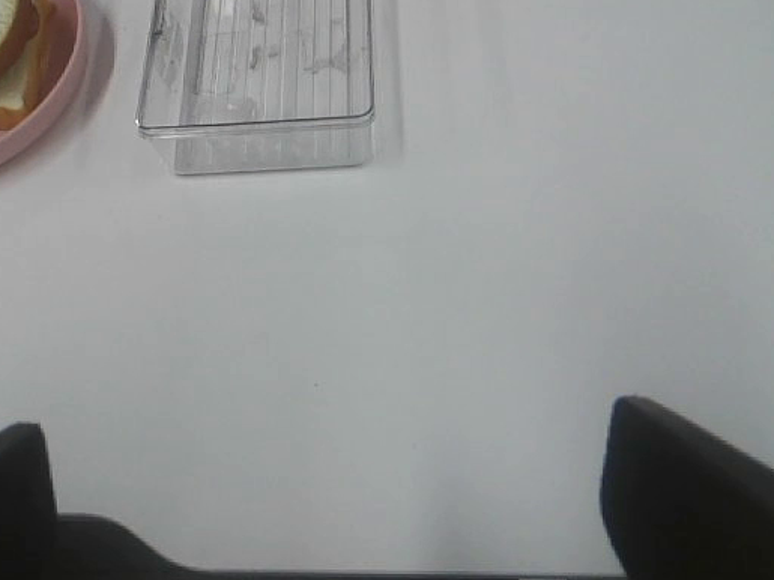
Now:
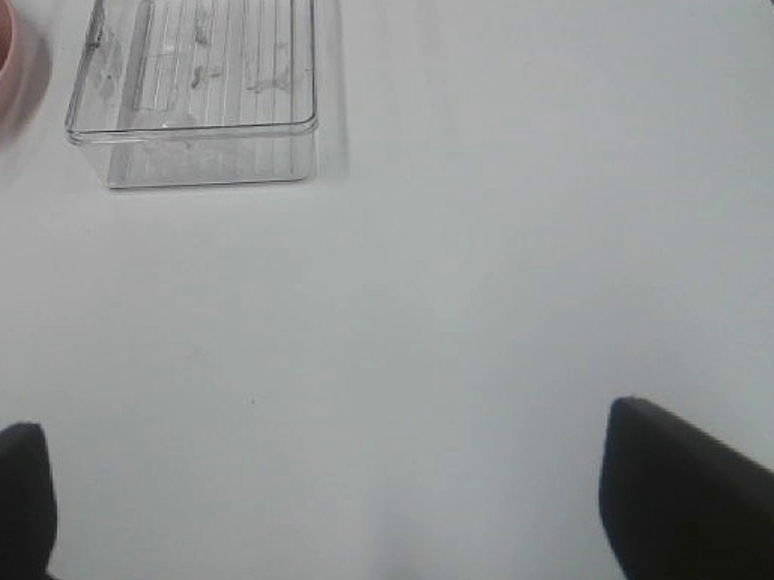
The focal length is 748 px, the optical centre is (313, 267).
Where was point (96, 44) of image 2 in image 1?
[160, 32]
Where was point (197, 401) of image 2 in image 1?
[265, 383]
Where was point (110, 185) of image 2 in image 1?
[177, 172]
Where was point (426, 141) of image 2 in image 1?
[481, 122]
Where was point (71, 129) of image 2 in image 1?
[141, 125]
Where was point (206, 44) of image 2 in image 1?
[263, 21]
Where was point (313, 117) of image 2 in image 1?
[370, 110]
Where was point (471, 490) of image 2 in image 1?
[519, 470]
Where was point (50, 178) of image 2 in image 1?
[120, 163]
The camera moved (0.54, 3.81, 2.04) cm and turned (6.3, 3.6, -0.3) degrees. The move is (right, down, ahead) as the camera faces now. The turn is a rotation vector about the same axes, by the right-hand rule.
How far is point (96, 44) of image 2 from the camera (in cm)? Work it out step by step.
In image 1: (160, 32)
Lens distortion: small
With the camera's turn undone = (160, 32) rotated by (-6.3, -3.6, 0.3) degrees = (116, 116)
Parallax in y = 116 - 44 = 72 px
Pixels from centre = 116 - 267 = -151 px
Depth = (focal length * move down - pixels from centre * move ahead) / parallax = (748 * 3.81 - (-151) * 2.04) / 72 = (2849.88 - (-308.04)) / 72 = 3157.92 / 72 = 43.9 cm
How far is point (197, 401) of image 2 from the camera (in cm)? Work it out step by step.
In image 1: (265, 383)
Lens distortion: small
With the camera's turn undone = (265, 383) rotated by (-6.3, -3.6, 0.3) degrees = (215, 470)
Parallax in y = 470 - 401 = 69 px
Pixels from centre = 470 - 267 = 203 px
Depth = (focal length * move down - pixels from centre * move ahead) / parallax = (748 * 3.81 - 203 * 2.04) / 69 = (2849.88 - 414.12) / 69 = 2435.76 / 69 = 35.3 cm
